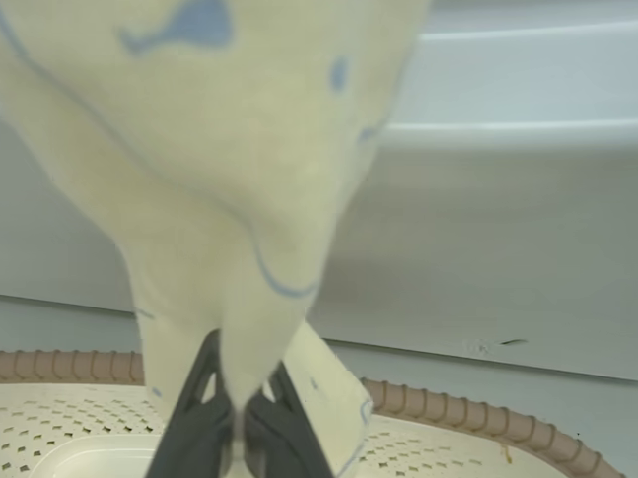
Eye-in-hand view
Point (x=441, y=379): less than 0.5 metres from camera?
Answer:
yes
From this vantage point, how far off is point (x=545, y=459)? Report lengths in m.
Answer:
Maybe 0.163 metres.
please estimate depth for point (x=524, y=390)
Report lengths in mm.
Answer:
It's about 338 millimetres away.
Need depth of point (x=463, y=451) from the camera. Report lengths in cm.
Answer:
Approximately 18.0 centimetres.
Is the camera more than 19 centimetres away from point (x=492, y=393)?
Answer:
yes
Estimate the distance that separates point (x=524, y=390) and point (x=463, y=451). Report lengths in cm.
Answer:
Just about 18.0 centimetres.
